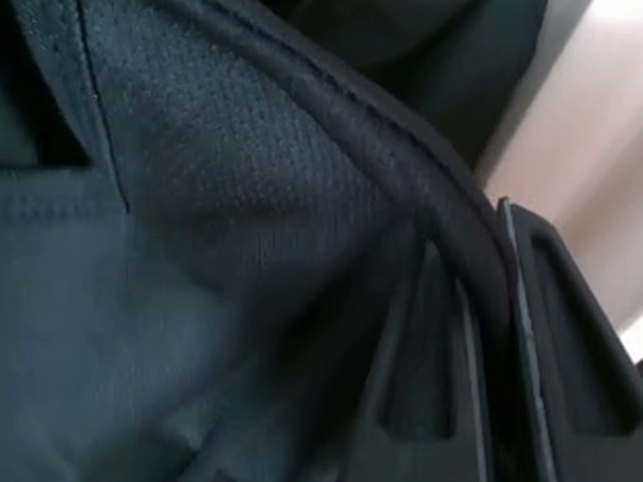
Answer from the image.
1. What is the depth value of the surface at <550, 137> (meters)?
The surface at <550, 137> lies at roughly 0.578m from the camera.
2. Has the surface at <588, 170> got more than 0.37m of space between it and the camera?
yes
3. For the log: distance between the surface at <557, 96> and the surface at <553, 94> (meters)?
The segment joining the surface at <557, 96> and the surface at <553, 94> has a length of 0.004m.
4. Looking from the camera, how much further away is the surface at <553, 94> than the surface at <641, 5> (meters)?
How much farther the surface at <553, 94> is than the surface at <641, 5> from the camera: 0.097m.
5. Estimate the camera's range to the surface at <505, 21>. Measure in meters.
The z-distance from the camera to the surface at <505, 21> is 0.509m.
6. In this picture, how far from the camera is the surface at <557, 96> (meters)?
The camera sees the surface at <557, 96> at a depth of 0.548m.
